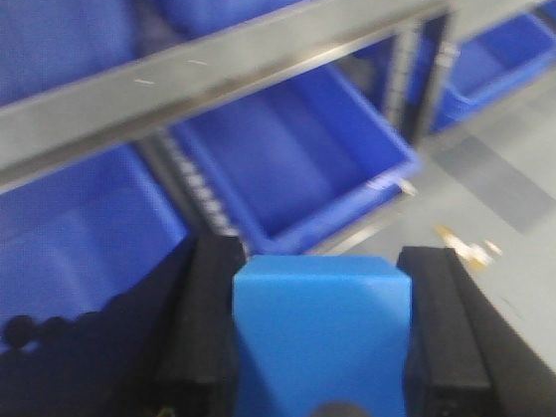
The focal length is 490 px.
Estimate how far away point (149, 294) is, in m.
0.090
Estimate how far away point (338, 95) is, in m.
0.966
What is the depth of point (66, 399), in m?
0.061
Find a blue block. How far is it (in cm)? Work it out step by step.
Pixel: (323, 321)
Edges: (239, 344), (408, 344)
Size in pixels = 408 - 239 = 169 px
Real size ~ 3.2 cm
Depth = focal length * real size / size in pixels = 490 * 3.2 / 169 = 9.3 cm
